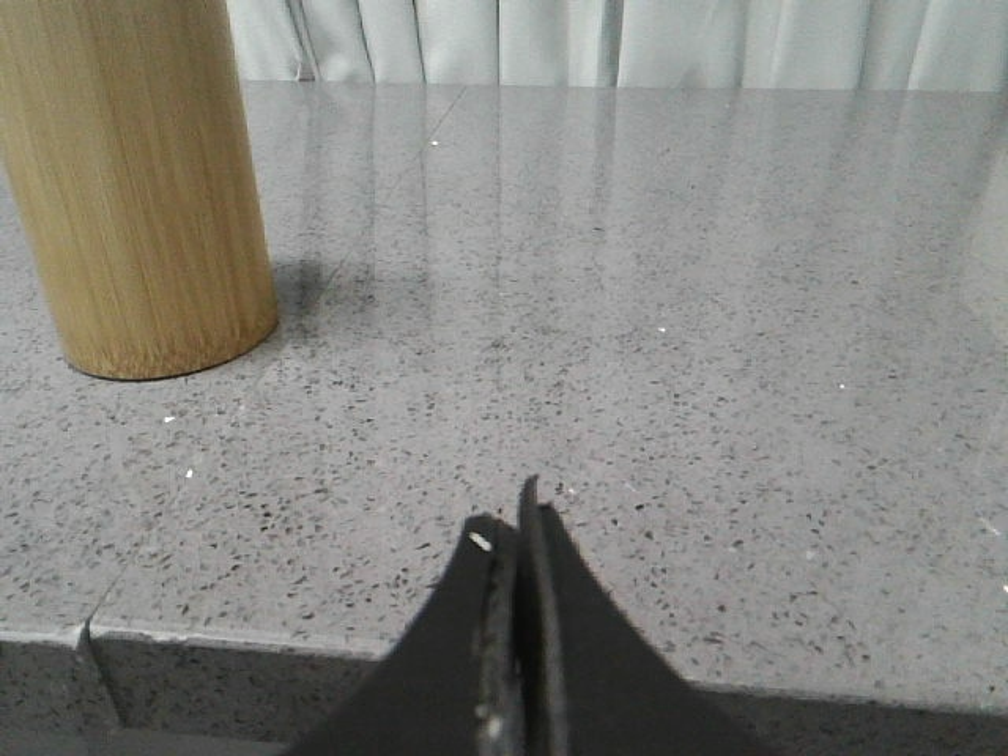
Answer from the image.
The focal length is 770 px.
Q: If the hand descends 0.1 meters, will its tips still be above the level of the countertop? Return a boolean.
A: False.
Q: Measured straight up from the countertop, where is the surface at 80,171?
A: 0.077 meters.
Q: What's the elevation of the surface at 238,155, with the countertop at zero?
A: 0.072 meters.
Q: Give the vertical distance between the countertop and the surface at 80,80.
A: 0.103 meters.
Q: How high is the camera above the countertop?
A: 0.150 meters.
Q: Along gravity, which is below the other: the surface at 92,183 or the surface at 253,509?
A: The surface at 253,509.
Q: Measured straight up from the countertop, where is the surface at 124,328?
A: 0.024 meters.
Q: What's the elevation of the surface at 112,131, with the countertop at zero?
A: 0.088 meters.
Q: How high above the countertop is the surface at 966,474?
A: 0.000 meters.
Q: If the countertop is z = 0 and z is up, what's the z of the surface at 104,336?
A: 0.020 meters.
